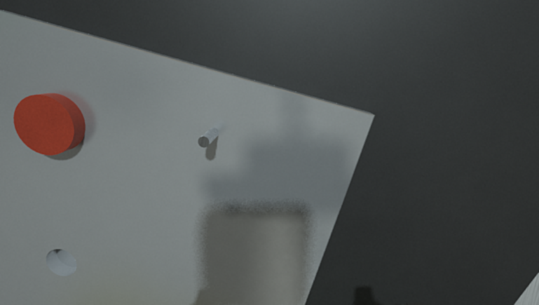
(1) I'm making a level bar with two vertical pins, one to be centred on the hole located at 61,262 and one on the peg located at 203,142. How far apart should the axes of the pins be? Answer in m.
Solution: 0.112
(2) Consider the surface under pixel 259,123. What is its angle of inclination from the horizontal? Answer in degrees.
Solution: 0
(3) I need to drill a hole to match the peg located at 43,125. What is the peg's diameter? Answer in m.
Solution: 0.027
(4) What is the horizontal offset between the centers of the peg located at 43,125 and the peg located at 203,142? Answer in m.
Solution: 0.074
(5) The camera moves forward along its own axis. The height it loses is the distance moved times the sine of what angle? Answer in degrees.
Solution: 74
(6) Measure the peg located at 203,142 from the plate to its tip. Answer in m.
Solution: 0.018
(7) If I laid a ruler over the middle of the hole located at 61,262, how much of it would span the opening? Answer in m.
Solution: 0.017
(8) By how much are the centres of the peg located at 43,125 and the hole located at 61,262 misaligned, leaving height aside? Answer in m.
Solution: 0.077
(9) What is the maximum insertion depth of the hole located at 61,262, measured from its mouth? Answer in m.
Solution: 0.008
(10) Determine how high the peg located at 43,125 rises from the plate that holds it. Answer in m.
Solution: 0.008
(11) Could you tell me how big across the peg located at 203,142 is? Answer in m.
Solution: 0.005
